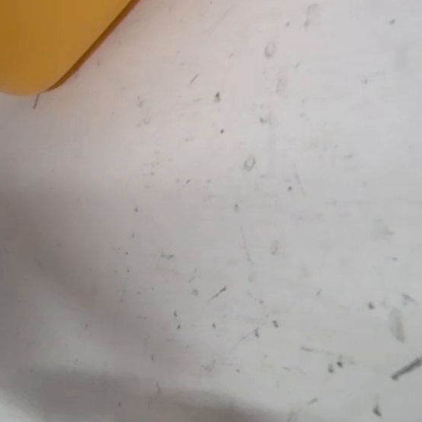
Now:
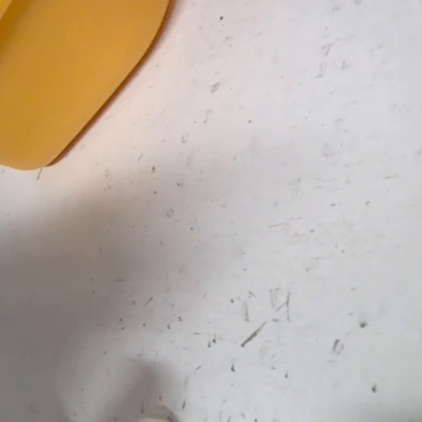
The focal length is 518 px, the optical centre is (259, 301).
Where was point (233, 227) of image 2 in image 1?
[368, 190]
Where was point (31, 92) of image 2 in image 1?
out of view
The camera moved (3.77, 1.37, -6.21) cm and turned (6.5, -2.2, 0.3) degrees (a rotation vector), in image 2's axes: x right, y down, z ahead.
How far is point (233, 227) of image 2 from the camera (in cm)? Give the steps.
Match in image 1: (368, 190)
Lens distortion: small, but non-square pixels can throw off triangulation
Estimated depth ~ 17.9 cm
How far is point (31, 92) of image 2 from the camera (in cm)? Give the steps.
Match in image 1: out of view, so can't triangulate
Estimated depth ~ 22.2 cm
